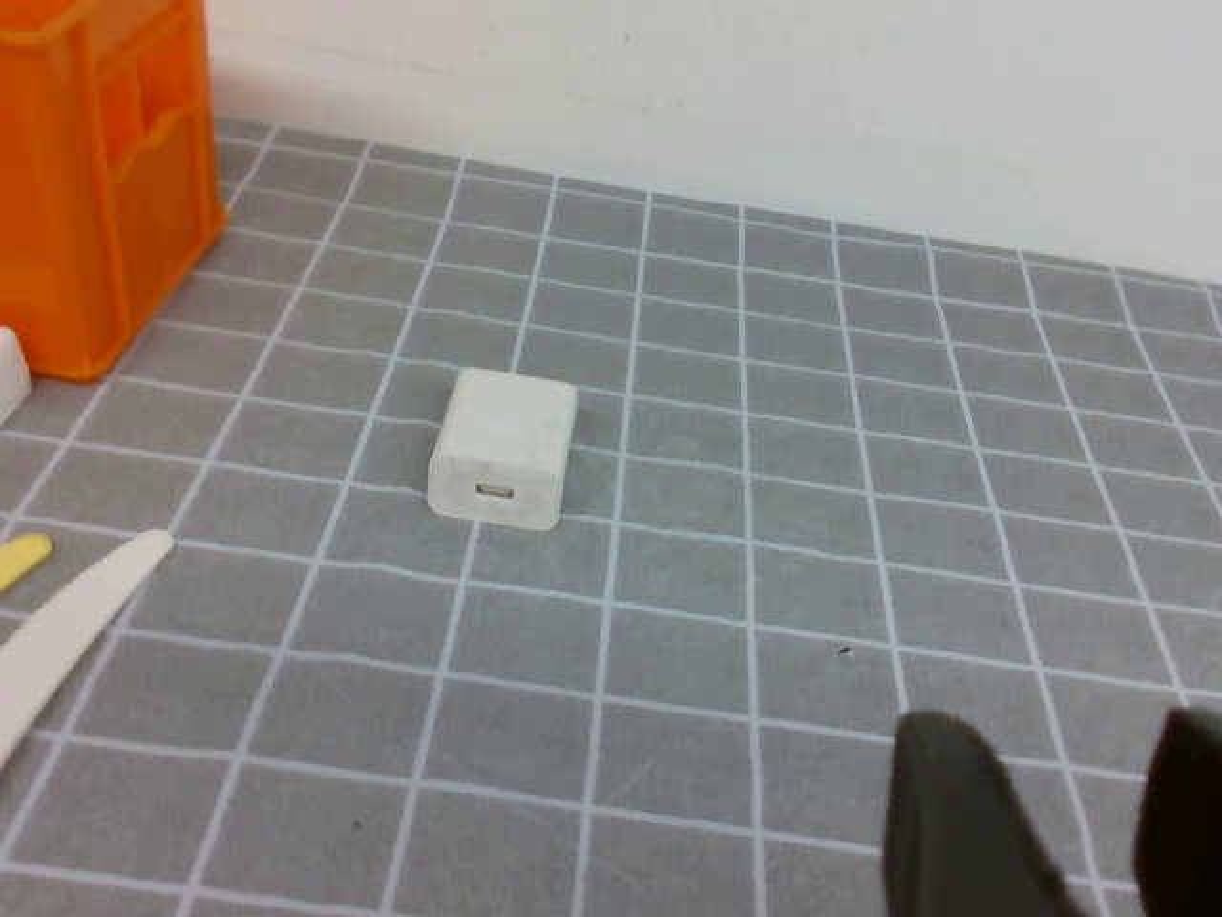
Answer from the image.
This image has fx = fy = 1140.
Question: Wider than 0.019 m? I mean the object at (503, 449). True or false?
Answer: true

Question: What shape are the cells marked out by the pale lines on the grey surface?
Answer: Roughly square

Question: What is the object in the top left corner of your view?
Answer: It is an orange plastic crate.

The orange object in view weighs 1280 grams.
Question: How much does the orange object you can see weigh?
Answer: 1280 grams

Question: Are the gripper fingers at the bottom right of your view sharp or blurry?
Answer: Blurry

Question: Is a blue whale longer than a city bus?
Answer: Yes, an adult blue whale is usually longer than a standard city bus.

